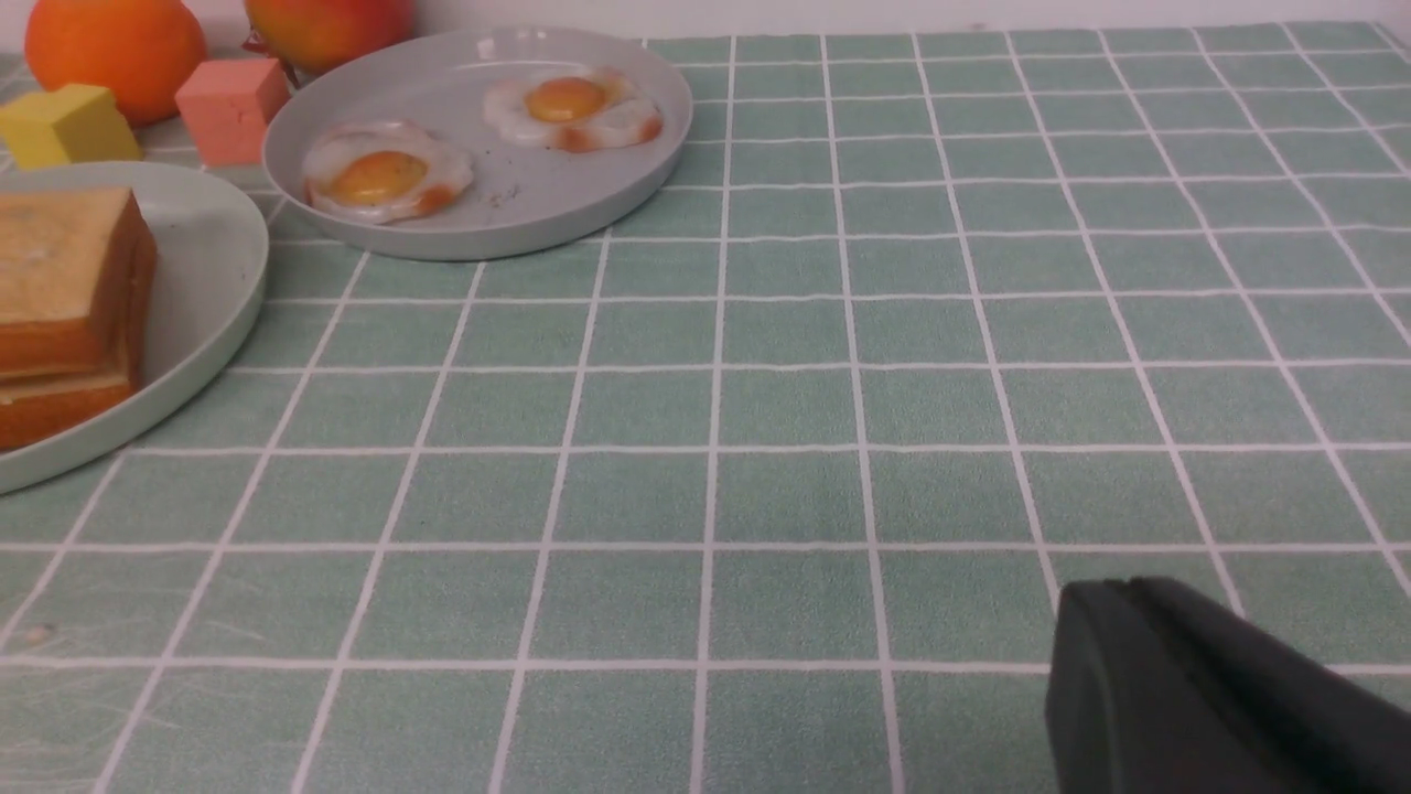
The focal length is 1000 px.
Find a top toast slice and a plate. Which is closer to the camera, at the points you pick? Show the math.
Top toast slice: pixel (71, 229), depth ≈ 34.2 cm
Plate: pixel (546, 196), depth ≈ 42.3 cm
Depths: 34.2 < 42.3
Closer: top toast slice
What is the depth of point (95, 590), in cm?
28.4
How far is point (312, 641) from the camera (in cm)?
26.9
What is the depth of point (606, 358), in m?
0.350
